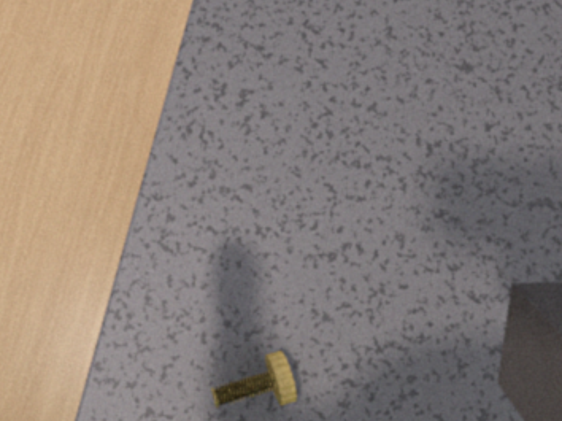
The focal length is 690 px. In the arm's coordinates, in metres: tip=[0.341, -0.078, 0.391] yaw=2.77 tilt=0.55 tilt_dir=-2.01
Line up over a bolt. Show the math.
Bolt: pixel (261, 383)
Where the gripper would land: (176, 331)
Offset right in the picture ≈ 0.048 m
Offset up in the picture ≈ -0.029 m
Picture right, in the arm's axes = (cos(yaw), sin(yaw)) = (cos(2.77), sin(2.77)) = (-0.932, 0.363)
Picture up, in the arm's axes = (-sin(yaw), cos(yaw)) = (-0.363, -0.932)
Move = offset right × picture right + offset up × picture up = 0.048 × (-0.932, 0.363) + (-0.029) × (-0.363, -0.932) = (-0.034, 0.044) m
Target = tip + move = (0.341, -0.078) + (-0.034, 0.044) = (0.307, -0.034) m
Length of the move = √((-0.034)² + 0.044²) = 0.056 m
Lined up already (within 0.02 m)? 0.056 ≥ 0.02, so no
